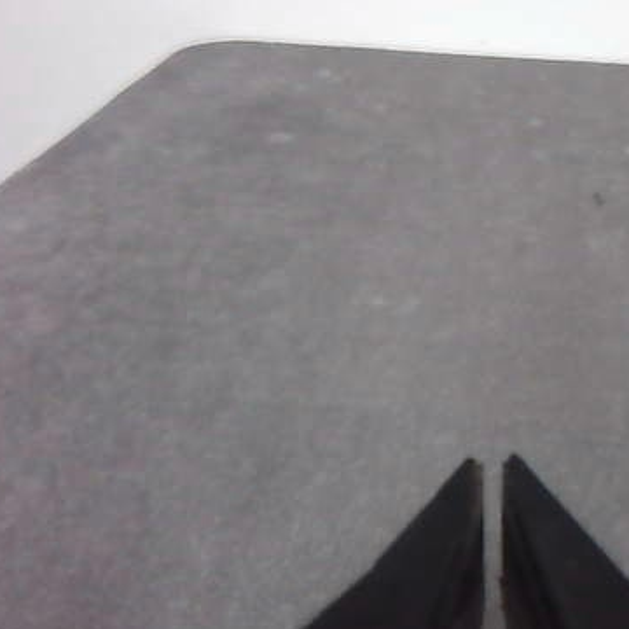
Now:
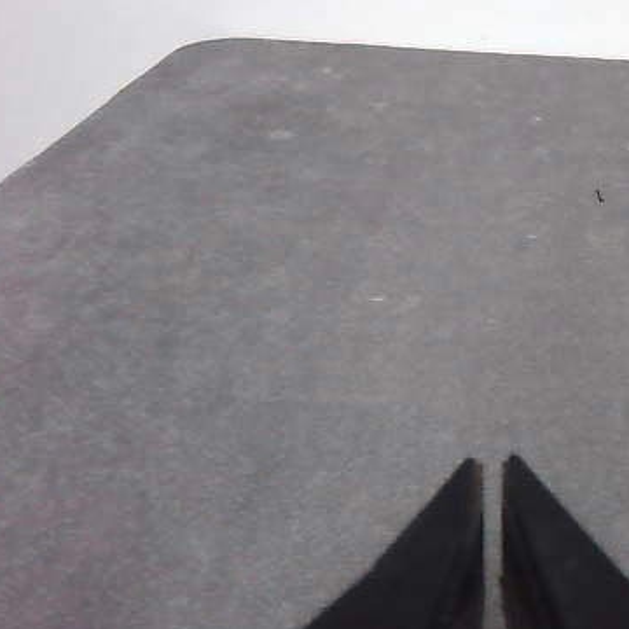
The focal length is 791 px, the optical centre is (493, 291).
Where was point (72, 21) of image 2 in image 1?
[71, 24]
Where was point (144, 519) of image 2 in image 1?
[144, 521]
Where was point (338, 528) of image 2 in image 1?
[338, 530]
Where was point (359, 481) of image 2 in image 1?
[359, 483]
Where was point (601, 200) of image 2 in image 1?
[600, 203]
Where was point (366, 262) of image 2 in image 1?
[366, 265]
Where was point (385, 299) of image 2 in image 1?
[385, 301]
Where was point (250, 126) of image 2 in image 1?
[250, 129]
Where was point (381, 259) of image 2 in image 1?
[381, 261]
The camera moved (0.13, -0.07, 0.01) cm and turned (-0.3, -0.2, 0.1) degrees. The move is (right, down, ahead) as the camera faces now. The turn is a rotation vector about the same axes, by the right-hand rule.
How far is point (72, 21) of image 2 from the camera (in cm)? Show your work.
In image 1: (71, 24)
Lens distortion: small
With the camera's turn undone = (71, 24) rotated by (0.3, 0.2, -0.1) degrees = (73, 21)
Parallax in x = 73 - 72 = 1 px, too small to triangulate
Depth ≈ 69.5 cm
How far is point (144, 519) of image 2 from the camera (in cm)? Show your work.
In image 1: (144, 521)
Lens distortion: small
With the camera's turn undone = (144, 521) rotated by (0.3, 0.2, -0.1) degrees = (148, 517)
Parallax in x = 148 - 144 = 4 px, too small to triangulate
Depth ≈ 26.2 cm
